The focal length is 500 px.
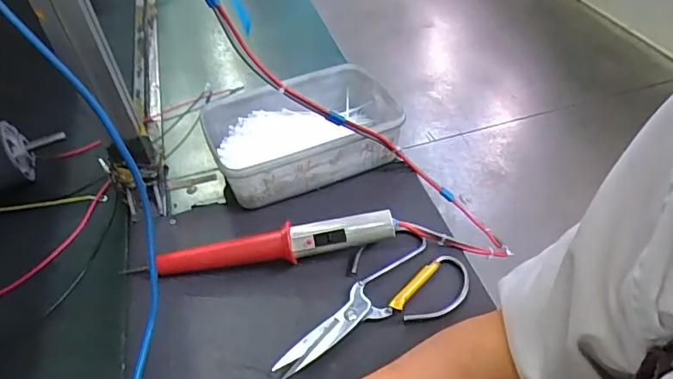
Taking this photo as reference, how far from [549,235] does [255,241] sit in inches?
53.98

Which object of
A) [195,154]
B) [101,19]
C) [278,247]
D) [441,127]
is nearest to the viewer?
[278,247]

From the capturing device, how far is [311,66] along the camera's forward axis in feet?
4.49

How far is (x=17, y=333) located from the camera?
499mm

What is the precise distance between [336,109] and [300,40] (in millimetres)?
636

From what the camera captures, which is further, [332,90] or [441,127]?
[441,127]

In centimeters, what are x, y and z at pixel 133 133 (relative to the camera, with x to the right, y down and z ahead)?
(-22.4, -6.2, 55.6)

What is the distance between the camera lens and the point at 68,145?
0.68 meters

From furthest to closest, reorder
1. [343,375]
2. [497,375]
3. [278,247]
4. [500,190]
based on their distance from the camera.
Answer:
[500,190]
[278,247]
[343,375]
[497,375]

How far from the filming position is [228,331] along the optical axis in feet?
1.55

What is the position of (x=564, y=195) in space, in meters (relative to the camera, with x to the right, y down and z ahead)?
(0.758, 0.021, 1.673)

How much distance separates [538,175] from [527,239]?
0.27m

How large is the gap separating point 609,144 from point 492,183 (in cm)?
48.1

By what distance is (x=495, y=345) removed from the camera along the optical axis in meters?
0.35

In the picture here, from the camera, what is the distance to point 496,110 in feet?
7.22

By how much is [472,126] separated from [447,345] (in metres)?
1.85

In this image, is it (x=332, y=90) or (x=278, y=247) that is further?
(x=332, y=90)

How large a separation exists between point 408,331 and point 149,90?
1.901 ft

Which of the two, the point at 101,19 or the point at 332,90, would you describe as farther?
the point at 101,19

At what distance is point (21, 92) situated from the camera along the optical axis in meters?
0.63

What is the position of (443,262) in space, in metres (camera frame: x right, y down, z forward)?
(0.110, 0.075, 0.515)

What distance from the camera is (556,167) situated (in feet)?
5.94

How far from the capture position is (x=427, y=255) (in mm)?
523
